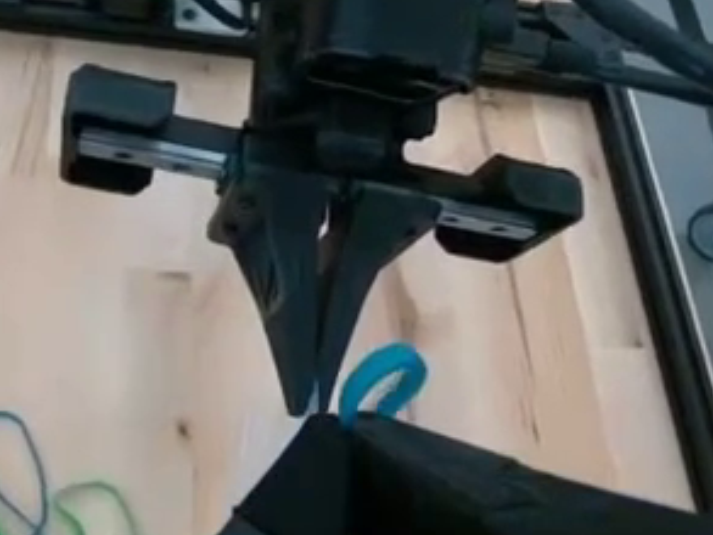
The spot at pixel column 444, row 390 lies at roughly 49.0 cm from the camera.
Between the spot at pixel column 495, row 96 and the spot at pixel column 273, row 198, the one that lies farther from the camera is the spot at pixel column 495, row 96.
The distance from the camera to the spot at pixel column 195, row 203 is 49.2 cm.
